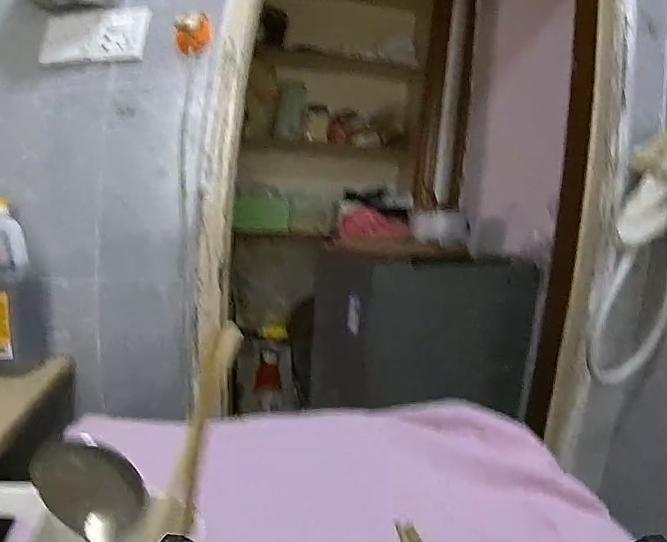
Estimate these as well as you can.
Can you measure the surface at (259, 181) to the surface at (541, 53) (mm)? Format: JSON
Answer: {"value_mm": 1192}
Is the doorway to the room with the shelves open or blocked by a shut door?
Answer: open
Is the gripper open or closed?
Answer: can't tell from this view
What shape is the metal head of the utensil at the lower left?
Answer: round
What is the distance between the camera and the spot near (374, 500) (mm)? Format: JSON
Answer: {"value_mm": 369}
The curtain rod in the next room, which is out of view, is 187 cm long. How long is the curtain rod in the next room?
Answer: 187 cm
